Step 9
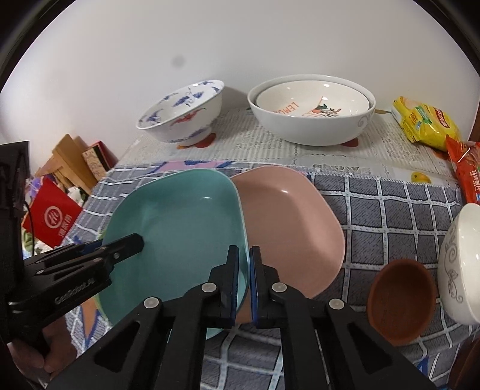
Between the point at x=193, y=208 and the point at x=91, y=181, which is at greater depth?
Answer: point at x=91, y=181
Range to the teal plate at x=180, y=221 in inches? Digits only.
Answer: 6.7
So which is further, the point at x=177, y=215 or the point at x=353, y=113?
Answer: point at x=353, y=113
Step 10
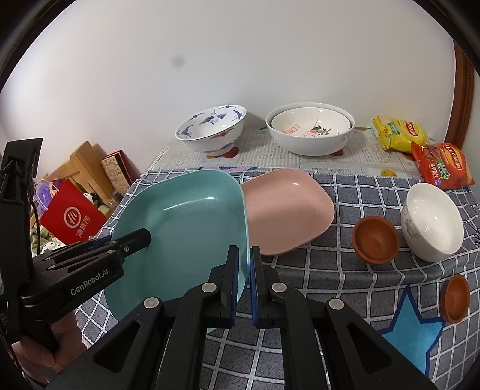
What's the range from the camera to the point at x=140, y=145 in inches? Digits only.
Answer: 24.7
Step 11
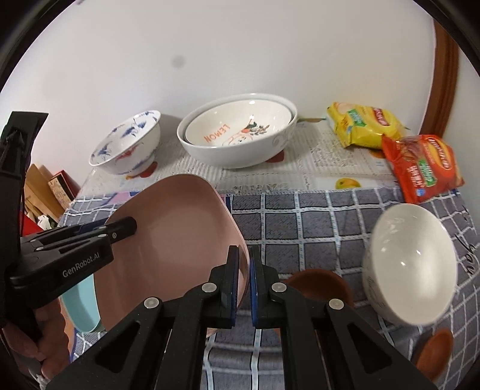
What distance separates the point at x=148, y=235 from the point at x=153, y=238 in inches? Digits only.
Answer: 0.3
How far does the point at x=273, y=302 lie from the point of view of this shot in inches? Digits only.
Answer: 2.7
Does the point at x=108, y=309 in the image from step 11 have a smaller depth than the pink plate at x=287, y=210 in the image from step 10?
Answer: yep
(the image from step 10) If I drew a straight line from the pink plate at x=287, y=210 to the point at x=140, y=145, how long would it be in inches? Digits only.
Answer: 25.1
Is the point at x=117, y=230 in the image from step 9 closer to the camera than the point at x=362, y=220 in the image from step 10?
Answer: yep
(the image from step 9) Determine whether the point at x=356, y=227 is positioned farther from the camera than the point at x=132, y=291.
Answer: yep
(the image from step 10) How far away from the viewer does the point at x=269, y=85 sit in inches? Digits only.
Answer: 15.8
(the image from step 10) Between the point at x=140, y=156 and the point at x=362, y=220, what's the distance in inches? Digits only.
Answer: 30.8
